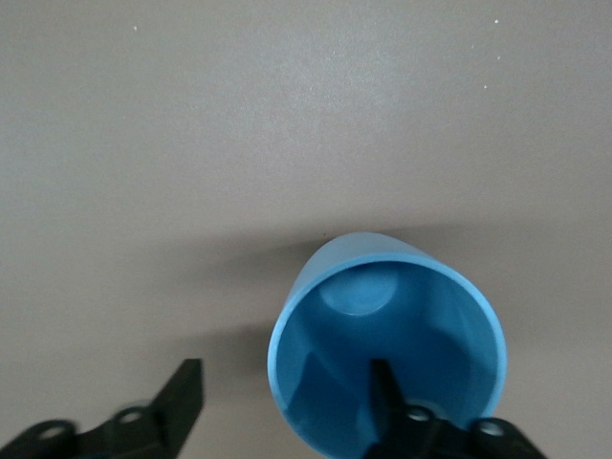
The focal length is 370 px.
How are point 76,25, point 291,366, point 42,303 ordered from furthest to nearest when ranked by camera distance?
point 42,303
point 76,25
point 291,366

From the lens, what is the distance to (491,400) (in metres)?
0.13

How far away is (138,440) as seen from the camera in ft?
0.32

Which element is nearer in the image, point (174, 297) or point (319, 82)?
point (319, 82)

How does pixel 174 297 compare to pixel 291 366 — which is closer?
pixel 291 366

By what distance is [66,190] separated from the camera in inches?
8.32

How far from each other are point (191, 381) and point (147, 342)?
0.10 m

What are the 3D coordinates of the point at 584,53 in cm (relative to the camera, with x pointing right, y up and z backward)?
(14.4, 9.5, -19.3)

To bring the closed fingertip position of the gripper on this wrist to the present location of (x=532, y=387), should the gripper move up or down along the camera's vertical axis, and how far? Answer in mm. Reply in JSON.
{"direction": "down", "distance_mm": 34}

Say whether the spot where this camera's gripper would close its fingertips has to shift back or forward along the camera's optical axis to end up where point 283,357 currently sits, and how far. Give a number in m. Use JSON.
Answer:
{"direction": "back", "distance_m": 0.020}

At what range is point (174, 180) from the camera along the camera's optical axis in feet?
0.69

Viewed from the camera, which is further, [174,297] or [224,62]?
[174,297]

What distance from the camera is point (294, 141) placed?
0.20m

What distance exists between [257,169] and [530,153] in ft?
0.49

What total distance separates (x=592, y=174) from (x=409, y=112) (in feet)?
0.36

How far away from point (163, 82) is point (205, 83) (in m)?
0.02

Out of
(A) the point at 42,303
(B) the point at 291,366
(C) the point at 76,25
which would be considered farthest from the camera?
(A) the point at 42,303

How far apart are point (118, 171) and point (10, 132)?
2.48 inches

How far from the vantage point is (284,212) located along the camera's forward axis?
0.21 m

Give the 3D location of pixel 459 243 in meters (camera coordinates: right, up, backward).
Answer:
(0.087, -0.006, -0.213)

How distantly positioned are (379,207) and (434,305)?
6.3 centimetres

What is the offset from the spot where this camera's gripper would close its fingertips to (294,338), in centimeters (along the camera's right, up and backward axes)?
(0.3, 1.4, -0.5)

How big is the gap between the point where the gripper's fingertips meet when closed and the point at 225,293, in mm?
74

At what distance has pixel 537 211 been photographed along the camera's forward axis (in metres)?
0.21

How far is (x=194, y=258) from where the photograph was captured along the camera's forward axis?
0.22 meters

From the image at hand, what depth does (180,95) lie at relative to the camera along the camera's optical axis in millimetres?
200

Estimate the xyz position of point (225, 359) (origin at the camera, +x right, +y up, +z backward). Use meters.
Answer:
(-0.052, -0.078, -0.230)
